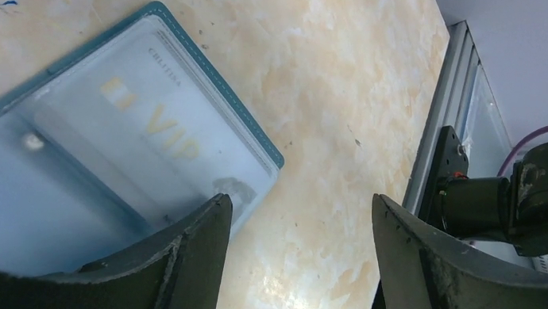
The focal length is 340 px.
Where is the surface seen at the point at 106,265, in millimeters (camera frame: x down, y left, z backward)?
(24, 36, -76)

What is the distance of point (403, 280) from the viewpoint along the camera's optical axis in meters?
0.099

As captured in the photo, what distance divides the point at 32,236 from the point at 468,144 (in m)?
0.464

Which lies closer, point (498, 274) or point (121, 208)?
point (498, 274)

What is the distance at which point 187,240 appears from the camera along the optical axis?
94 mm

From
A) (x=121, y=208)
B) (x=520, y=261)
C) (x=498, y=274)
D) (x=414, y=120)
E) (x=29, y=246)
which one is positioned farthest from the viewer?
(x=520, y=261)

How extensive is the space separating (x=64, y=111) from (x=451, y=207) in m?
0.320

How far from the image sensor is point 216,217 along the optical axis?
124 mm

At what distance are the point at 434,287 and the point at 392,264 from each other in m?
0.034

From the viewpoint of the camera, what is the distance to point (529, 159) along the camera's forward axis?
276 millimetres

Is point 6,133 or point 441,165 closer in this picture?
point 6,133

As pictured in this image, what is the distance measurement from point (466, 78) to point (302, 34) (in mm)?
356

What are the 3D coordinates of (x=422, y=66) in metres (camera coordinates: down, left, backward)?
(-0.100, -0.168, -0.374)

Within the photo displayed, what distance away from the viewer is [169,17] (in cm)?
16.2

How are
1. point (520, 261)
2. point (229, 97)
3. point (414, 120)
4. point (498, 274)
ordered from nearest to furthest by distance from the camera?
point (498, 274), point (229, 97), point (414, 120), point (520, 261)

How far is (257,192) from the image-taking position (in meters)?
0.172

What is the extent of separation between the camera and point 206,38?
182mm

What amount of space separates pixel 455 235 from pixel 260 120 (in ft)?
0.796

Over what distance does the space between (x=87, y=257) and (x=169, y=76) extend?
0.075 m

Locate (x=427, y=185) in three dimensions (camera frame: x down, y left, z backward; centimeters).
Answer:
(3.1, -15.6, -33.7)

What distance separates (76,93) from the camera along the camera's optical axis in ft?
0.416

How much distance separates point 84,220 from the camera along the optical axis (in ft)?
0.408

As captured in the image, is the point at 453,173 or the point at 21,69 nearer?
the point at 21,69
